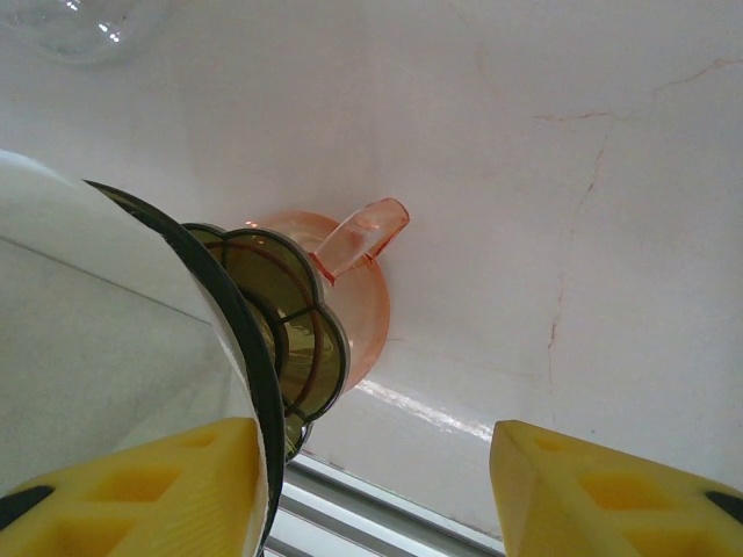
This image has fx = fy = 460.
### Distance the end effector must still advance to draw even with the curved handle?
around 10.2 cm

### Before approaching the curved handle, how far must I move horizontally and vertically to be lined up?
0.2 cm left, 0.8 cm up

